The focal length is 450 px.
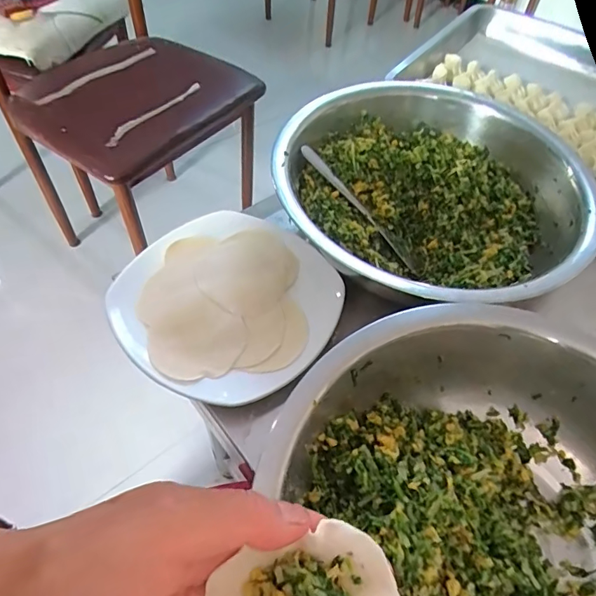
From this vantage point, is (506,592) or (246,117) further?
(246,117)

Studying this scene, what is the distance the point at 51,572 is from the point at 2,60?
1089 millimetres

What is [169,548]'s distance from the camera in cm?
15.3

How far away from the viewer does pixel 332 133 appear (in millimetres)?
470

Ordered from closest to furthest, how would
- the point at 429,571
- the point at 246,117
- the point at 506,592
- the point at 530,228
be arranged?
the point at 429,571, the point at 506,592, the point at 530,228, the point at 246,117

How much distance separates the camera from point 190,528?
15.7cm

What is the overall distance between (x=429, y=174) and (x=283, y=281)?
181 mm

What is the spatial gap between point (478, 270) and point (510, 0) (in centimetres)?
217.9

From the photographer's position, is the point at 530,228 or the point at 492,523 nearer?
the point at 492,523

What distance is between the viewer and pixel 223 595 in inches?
7.31

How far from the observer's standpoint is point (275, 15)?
222.7cm

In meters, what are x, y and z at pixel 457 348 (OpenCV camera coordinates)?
(0.114, 0.036, 0.324)

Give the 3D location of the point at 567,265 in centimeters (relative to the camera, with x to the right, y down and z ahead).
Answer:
(20.9, -2.5, 34.8)

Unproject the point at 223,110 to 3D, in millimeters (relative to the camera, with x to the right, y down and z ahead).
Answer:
(-143, -361, 861)

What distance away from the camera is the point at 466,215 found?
42.9 cm

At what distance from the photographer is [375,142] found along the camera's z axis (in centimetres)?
45.4

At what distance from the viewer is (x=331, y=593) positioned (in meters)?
0.183

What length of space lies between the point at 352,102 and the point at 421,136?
81mm

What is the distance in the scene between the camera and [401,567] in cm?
23.1

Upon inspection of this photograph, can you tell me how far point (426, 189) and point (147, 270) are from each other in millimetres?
275

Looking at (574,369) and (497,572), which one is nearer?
(497,572)

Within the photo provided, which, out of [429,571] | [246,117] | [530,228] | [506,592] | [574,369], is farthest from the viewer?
[246,117]

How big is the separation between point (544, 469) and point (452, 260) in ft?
0.596
